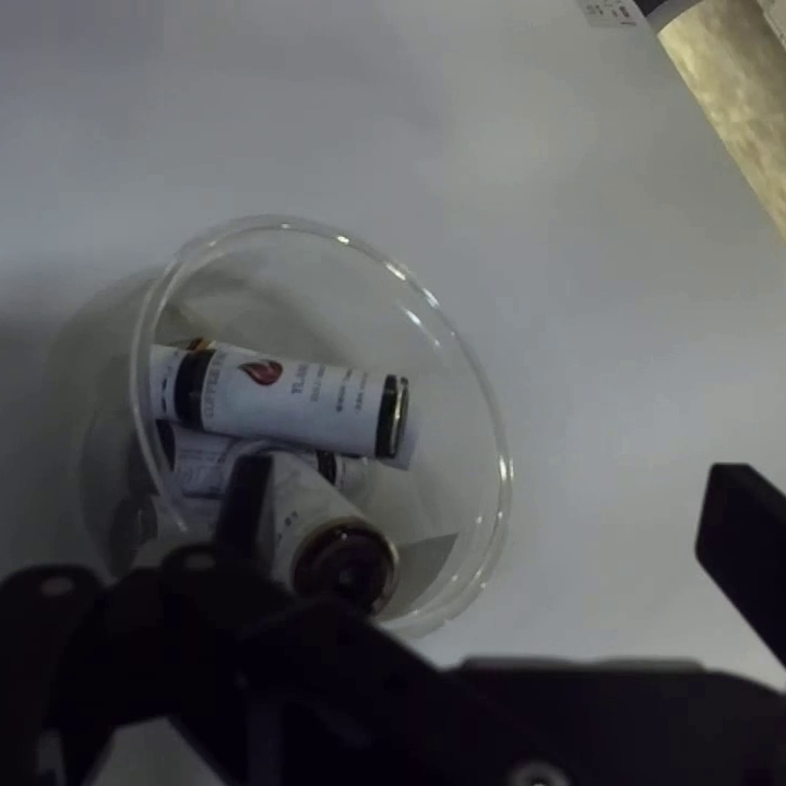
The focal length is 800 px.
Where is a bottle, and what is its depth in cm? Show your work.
Pixel: (234, 391)
Edges: (274, 439), (288, 359)
Size in the image = √((288 - 274)² + (439 - 359)²) = 81 px
Actual size ≈ 2.3 cm
Distance from the camera = focal length × actual size / size in the image = 800 × 2.3 / 81 = 22.7 cm
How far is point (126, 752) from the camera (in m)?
0.214
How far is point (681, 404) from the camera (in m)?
0.465
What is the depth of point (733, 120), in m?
2.814
